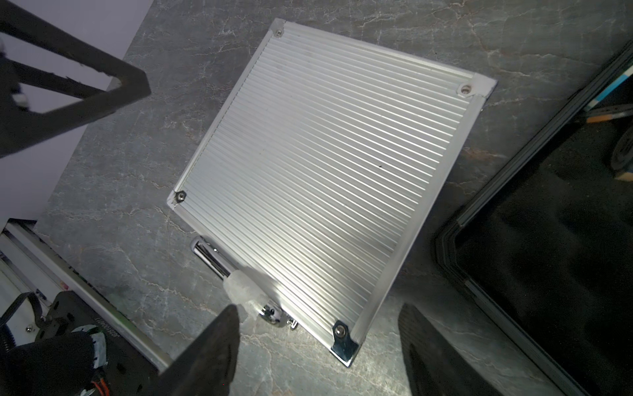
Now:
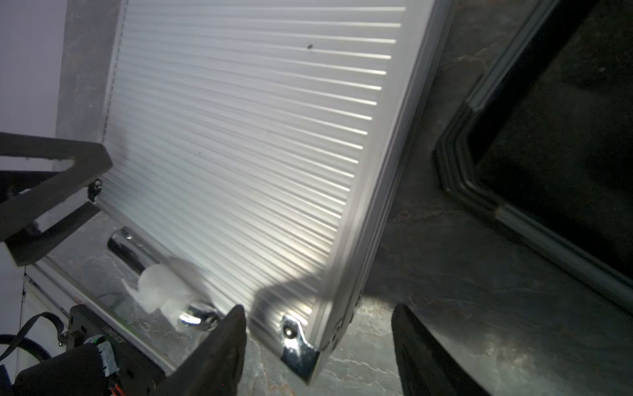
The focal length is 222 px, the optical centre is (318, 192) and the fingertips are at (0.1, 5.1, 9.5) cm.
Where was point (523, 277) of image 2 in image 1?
[472, 325]
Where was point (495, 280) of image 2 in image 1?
[456, 325]
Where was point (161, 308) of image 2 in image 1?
[244, 303]
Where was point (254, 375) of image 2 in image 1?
[260, 380]
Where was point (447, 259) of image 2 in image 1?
[428, 306]
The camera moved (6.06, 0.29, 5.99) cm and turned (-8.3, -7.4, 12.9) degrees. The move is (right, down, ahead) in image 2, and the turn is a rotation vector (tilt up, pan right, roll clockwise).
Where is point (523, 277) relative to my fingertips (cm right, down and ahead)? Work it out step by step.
Same point in image 1: (472, 325)
Lens distortion: small, but non-square pixels can throw off triangulation
Estimated depth ≈ 10.9 cm
Right of the camera ≈ 10.1 cm
Down from the camera ≈ 3.9 cm
Offset = (right, down, depth) - fingertips = (10.1, 3.9, 10.9) - (0.1, 5.1, 9.5) = (10.0, -1.2, 1.4) cm
Between the fingers? no
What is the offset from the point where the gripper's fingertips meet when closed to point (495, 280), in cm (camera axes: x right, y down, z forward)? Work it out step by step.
Same point in image 1: (456, 325)
Lens distortion: small, but non-square pixels can throw off triangulation
Estimated depth ≈ 11.4 cm
Right of the camera ≈ 9.1 cm
Down from the camera ≈ 4.3 cm
Offset = (right, down, depth) - fingertips = (9.1, 4.3, 11.4) - (0.1, 5.1, 9.5) = (9.0, -0.8, 1.9) cm
Between the fingers? no
